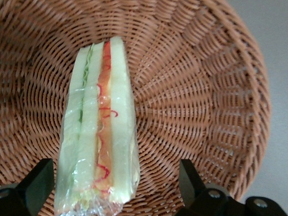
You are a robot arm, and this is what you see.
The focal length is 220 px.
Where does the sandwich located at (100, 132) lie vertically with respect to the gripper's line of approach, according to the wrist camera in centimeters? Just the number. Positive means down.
-2.7
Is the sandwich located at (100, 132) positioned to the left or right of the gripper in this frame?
left
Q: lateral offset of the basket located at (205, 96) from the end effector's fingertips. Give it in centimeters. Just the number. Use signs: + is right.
+8.9
